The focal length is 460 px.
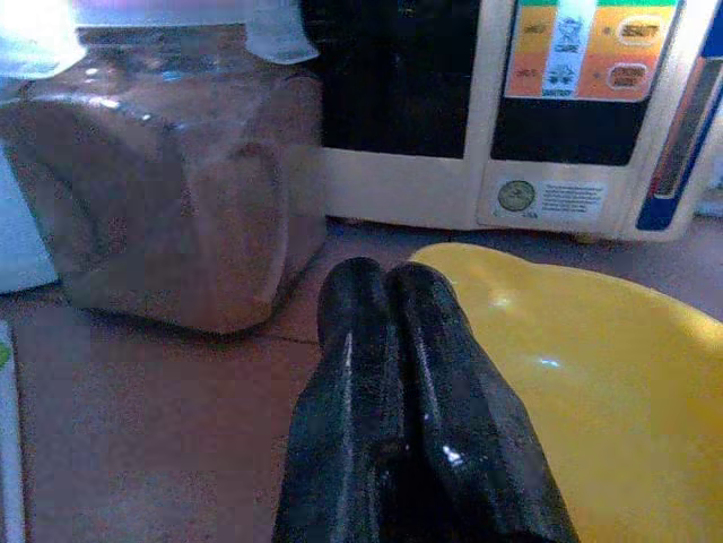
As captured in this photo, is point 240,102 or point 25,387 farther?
point 25,387

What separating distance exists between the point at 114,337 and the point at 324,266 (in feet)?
0.367

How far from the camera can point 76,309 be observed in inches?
9.11

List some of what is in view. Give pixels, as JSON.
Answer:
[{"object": "yellow bowl", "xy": [586, 375]}, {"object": "white water machine", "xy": [508, 113]}]

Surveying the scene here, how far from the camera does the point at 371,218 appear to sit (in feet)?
0.902

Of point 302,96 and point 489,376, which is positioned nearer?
point 489,376

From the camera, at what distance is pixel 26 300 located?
0.237 meters

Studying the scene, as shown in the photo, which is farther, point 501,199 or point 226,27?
point 501,199

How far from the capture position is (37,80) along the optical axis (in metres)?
0.159

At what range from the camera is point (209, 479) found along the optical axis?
157 millimetres

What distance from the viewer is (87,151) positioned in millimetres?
167

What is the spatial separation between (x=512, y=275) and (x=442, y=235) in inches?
4.14

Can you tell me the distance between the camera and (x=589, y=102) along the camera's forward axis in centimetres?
21.8

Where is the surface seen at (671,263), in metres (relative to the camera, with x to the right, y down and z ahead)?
(0.190, -0.004, 0.275)

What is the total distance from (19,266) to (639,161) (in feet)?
1.062

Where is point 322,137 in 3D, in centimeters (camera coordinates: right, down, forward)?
(-2.2, -7.4, 25.3)

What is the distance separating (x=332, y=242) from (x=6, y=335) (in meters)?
0.168

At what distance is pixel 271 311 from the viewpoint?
0.709 feet
